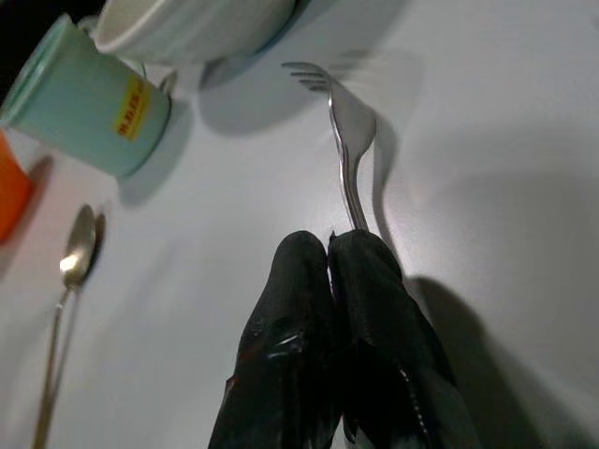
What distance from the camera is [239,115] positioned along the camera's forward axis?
214 millimetres

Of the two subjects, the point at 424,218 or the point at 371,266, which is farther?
the point at 424,218

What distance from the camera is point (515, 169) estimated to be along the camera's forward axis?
0.336 ft

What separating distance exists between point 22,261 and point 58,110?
0.219m

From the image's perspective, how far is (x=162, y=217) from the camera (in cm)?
22.4

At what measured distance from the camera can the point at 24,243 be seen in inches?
15.41

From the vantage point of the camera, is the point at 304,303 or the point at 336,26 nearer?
the point at 304,303

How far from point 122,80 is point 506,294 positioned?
0.256 m

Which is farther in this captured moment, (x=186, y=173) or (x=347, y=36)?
(x=186, y=173)

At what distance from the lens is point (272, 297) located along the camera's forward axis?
2.81 inches

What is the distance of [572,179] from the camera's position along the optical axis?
93mm

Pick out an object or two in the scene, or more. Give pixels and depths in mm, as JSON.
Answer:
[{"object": "fork", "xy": [345, 140], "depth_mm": 140}]

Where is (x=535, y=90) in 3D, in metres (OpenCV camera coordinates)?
(0.069, -0.038, 0.107)

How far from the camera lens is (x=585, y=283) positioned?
83 millimetres

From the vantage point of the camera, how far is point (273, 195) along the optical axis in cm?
16.6

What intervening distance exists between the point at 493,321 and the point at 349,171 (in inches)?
2.62

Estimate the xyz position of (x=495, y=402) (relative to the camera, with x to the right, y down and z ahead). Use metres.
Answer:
(0.046, 0.041, 0.086)

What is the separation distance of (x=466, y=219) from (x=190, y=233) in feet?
0.453
